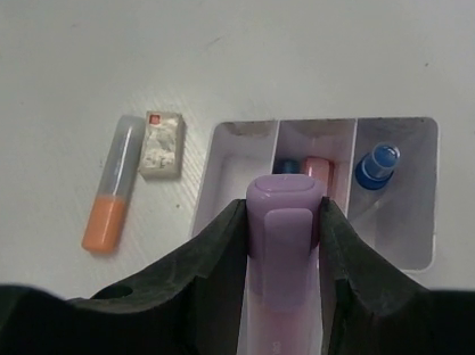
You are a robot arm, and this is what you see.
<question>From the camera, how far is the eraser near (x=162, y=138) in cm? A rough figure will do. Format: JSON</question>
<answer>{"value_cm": 38}</answer>
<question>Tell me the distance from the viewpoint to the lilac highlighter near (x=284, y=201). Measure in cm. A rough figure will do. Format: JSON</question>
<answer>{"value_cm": 14}</answer>
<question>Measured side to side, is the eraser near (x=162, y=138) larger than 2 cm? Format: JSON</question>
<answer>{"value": true}</answer>
